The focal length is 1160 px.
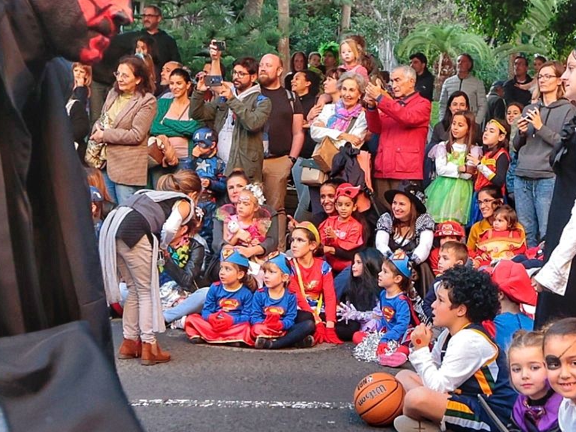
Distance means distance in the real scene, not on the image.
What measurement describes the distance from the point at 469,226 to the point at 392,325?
1.69 meters

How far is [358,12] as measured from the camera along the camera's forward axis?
32.1m

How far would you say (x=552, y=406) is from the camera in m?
4.73

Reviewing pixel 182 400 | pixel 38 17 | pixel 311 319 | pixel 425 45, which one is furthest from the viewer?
pixel 425 45

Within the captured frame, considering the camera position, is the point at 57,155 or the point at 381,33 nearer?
the point at 57,155

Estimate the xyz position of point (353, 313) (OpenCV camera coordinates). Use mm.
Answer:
(497, 743, 8794)

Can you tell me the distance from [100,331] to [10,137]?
0.49 metres

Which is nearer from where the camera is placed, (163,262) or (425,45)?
(163,262)

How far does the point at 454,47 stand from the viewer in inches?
1150

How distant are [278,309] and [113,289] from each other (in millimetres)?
1233

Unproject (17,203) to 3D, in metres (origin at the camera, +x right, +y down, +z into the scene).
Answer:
(-0.56, -0.02, 2.47)

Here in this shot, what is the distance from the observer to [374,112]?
10272mm

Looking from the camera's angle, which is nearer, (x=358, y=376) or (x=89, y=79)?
(x=358, y=376)

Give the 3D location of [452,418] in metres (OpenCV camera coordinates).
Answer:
(0.84, 1.03, 5.84)

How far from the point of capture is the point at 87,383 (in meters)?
2.28

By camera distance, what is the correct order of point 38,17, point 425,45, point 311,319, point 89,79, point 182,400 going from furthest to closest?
point 425,45 → point 89,79 → point 311,319 → point 182,400 → point 38,17

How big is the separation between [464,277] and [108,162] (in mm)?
5155

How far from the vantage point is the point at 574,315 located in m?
5.32

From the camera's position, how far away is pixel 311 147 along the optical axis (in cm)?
1144

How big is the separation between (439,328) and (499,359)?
1425 millimetres

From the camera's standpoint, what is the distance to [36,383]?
226 centimetres

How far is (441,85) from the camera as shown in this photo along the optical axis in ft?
48.5

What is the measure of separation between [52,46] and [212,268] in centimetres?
727
